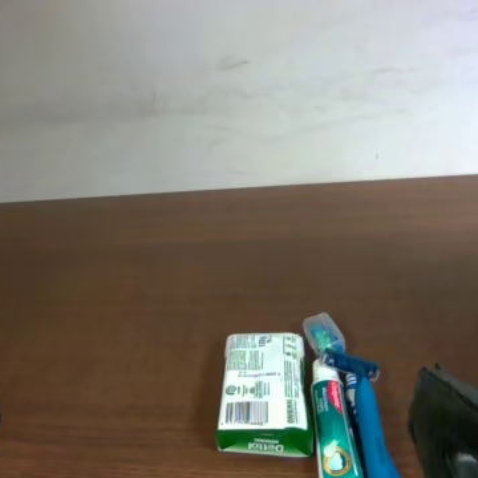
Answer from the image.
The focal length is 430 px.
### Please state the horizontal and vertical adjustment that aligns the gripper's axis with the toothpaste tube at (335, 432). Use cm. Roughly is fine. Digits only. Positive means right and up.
8, -14

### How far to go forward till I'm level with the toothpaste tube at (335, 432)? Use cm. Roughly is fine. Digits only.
11

